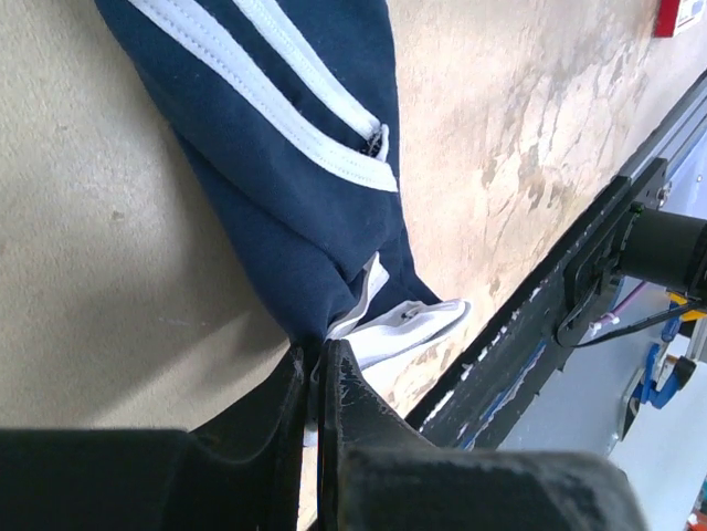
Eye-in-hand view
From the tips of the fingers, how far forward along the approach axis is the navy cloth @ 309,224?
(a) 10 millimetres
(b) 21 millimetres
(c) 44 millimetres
(b) 21 millimetres

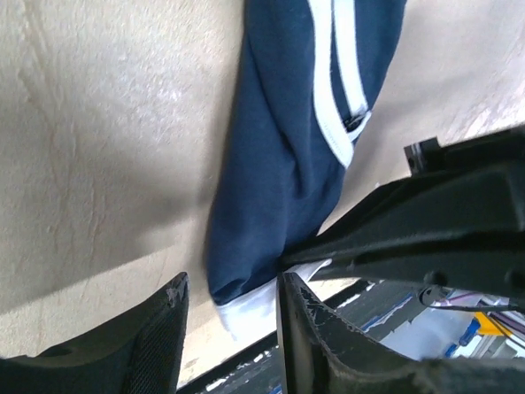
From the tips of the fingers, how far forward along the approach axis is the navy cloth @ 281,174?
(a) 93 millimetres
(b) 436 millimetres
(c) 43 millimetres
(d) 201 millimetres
(c) 43 millimetres

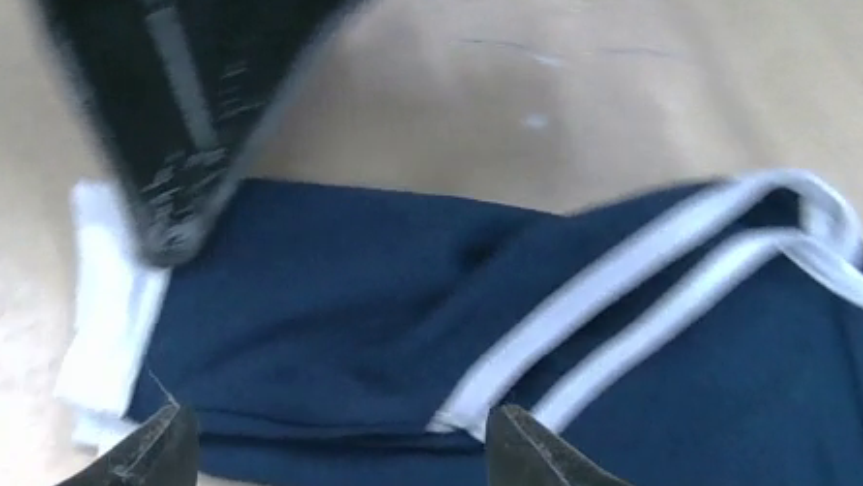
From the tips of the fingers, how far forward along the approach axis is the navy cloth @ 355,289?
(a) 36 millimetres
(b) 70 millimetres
(b) 70 millimetres

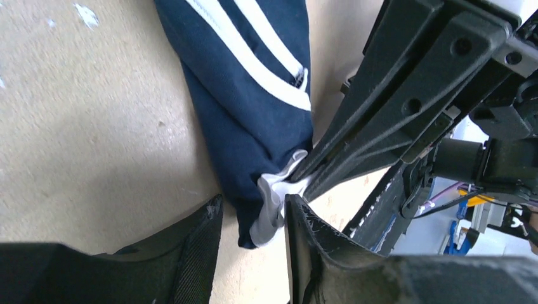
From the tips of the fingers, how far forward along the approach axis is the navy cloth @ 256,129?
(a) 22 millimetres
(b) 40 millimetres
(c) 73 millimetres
(a) 22 millimetres

